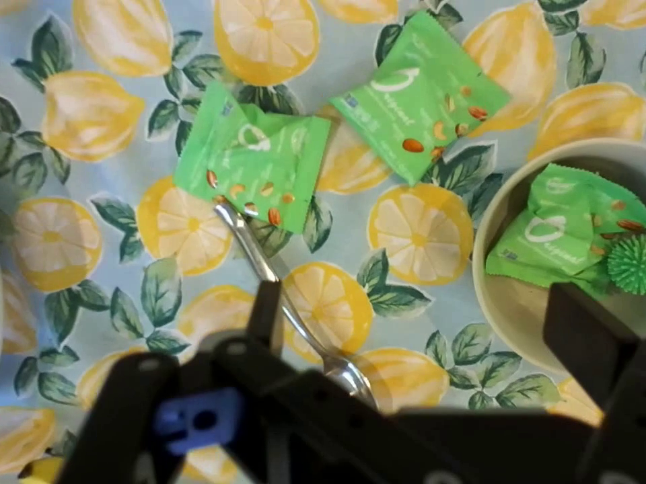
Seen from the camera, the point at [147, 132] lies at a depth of thirty-seven centimetres.
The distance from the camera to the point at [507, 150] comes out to thirty-five centimetres.
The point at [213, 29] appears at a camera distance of thirty-five centimetres.
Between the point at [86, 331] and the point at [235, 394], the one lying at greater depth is the point at [86, 331].
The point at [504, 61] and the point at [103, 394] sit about thirty-three centimetres from each other.
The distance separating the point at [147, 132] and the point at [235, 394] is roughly thirty-one centimetres.
